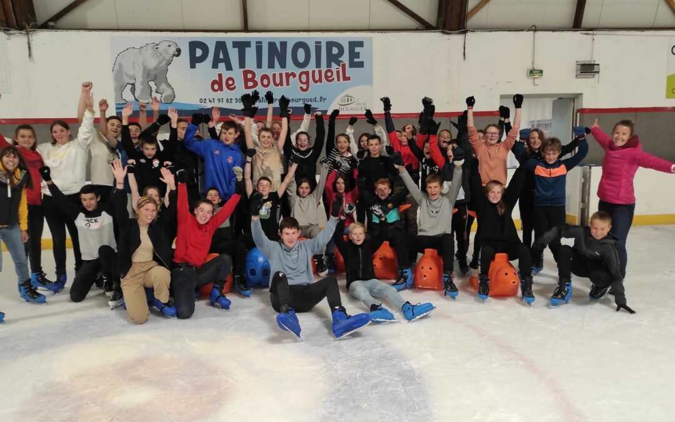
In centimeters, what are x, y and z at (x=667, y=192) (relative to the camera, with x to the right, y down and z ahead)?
(438, -24, 658)

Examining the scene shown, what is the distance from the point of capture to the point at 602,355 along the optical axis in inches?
107

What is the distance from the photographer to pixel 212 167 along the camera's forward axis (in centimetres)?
414

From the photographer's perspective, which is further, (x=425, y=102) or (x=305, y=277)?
(x=425, y=102)

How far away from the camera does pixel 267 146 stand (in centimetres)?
429

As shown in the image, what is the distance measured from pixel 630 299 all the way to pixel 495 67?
3971 millimetres

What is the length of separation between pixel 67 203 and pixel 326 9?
4.15m

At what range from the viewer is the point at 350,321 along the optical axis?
115 inches

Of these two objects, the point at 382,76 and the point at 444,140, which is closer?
the point at 444,140

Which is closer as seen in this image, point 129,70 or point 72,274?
point 72,274

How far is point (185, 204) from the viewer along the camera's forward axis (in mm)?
3598

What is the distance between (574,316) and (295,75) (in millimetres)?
4446

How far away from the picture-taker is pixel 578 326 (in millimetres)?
3129

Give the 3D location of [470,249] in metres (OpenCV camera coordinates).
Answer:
(1.47, 0.42, 5.46)

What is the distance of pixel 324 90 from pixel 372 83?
630 mm

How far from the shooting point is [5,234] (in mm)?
3561

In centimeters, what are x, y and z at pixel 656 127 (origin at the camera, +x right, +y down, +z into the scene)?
(449, -117, 698)

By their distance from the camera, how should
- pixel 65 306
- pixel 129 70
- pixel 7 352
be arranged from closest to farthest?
pixel 7 352, pixel 65 306, pixel 129 70

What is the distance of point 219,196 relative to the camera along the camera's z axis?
397 cm

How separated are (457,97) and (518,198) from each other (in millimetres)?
2894

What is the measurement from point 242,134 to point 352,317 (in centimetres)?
222

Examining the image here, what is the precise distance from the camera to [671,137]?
23.0 ft

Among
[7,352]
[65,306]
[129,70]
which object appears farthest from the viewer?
[129,70]
